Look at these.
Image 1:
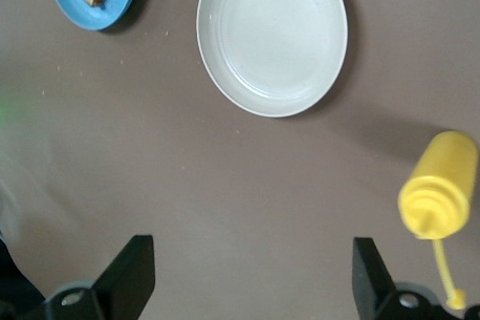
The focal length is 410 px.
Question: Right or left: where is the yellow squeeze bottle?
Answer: right

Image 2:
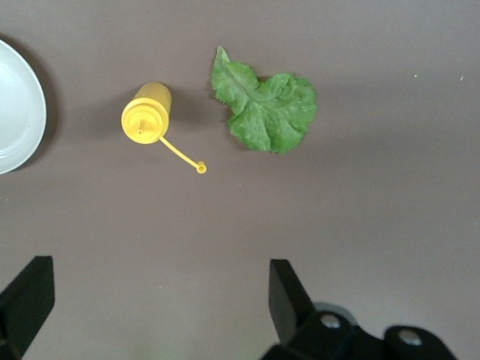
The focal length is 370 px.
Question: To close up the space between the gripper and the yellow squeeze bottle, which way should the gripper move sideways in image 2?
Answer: left

